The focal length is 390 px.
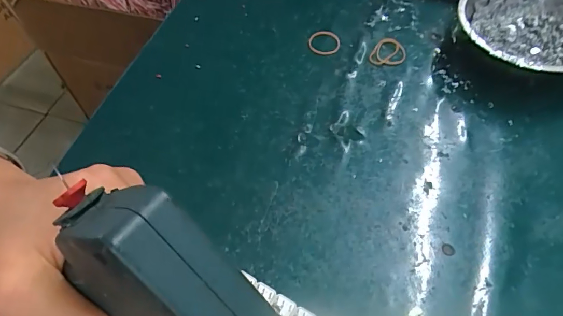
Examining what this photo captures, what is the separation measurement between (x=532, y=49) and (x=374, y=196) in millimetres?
220

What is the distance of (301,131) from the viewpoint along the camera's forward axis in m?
0.325

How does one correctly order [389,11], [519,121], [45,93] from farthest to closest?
[45,93], [389,11], [519,121]

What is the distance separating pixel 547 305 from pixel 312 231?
0.153 m

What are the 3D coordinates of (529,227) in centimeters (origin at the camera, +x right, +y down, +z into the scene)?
(17.2, 4.8, 27.4)

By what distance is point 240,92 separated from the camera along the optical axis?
352mm

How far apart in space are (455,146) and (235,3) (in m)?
0.263

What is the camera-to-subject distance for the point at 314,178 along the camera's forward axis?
11.84 inches

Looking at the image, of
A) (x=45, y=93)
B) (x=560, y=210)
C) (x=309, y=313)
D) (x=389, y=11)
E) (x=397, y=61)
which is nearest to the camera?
(x=309, y=313)

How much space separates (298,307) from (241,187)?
97 mm

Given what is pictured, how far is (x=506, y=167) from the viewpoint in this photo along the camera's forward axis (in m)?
0.302

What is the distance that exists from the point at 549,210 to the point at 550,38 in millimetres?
179

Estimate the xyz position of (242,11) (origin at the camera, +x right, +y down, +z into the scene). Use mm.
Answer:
(-40, -154, 413)

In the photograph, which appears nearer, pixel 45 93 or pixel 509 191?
pixel 509 191

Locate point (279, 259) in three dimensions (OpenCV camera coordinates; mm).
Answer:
(-2, 69, 266)

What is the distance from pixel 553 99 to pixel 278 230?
0.261 m

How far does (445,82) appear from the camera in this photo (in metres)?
0.350

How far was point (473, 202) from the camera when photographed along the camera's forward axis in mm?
286

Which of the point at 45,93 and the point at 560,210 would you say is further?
the point at 45,93

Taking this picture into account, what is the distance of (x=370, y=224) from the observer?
0.919 feet

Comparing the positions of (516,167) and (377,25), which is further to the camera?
(377,25)

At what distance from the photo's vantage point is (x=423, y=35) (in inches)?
15.28

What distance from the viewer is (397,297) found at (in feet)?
0.826
